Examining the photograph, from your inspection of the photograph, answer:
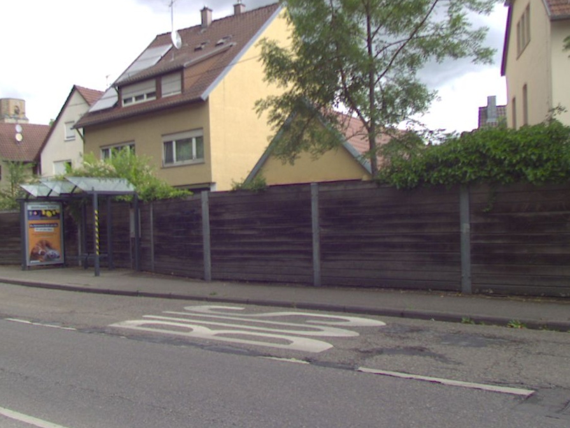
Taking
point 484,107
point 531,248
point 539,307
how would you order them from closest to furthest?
point 539,307 < point 531,248 < point 484,107

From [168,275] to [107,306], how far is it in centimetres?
438

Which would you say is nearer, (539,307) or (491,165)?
(539,307)

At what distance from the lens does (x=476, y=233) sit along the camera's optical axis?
37.4ft

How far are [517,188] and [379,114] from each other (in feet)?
9.61

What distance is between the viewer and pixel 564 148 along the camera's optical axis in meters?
10.5

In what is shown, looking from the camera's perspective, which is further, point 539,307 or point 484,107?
point 484,107

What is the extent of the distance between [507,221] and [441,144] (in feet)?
7.66

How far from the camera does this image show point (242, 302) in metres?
11.7

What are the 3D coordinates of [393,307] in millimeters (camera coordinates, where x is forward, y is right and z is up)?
(10213, 1669, -1424)

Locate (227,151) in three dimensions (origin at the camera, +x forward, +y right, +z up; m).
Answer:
(28.67, -2.66, 2.75)

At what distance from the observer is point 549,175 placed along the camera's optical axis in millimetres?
10577

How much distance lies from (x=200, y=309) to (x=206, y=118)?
1744 centimetres

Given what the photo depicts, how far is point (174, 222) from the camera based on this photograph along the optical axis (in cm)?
1625

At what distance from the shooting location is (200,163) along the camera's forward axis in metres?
28.1

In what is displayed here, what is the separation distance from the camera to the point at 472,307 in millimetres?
9986

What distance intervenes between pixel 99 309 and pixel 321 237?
465 cm

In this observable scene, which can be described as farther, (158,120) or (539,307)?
(158,120)

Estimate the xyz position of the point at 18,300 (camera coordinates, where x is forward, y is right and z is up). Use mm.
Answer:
(13429, -5867, -1861)

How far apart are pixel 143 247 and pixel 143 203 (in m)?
1.25

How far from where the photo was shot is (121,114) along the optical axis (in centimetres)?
3082

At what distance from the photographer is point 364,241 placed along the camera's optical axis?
1259 cm

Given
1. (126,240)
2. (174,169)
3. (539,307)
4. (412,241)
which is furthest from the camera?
(174,169)
